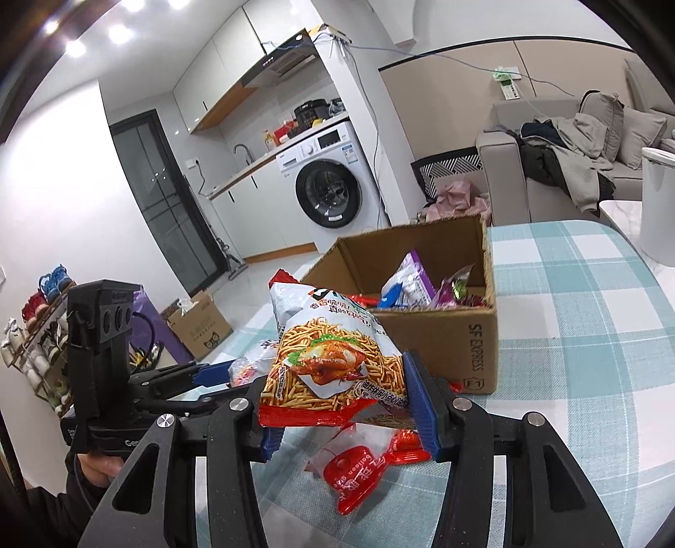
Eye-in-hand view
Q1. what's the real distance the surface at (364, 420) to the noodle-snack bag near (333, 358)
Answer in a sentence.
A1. The distance separating the surface at (364, 420) and the noodle-snack bag near (333, 358) is roughly 3.5 cm.

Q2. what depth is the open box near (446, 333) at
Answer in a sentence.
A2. The open box near (446, 333) appears at a camera distance of 17.6 cm.

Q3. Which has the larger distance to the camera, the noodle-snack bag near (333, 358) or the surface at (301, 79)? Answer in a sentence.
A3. Between the noodle-snack bag near (333, 358) and the surface at (301, 79), the greater distance from the camera belongs to the surface at (301, 79).

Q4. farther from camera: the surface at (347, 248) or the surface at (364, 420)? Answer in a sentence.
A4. Checking the surface at (347, 248) against the surface at (364, 420), the farther from the camera turns out to be the surface at (347, 248).

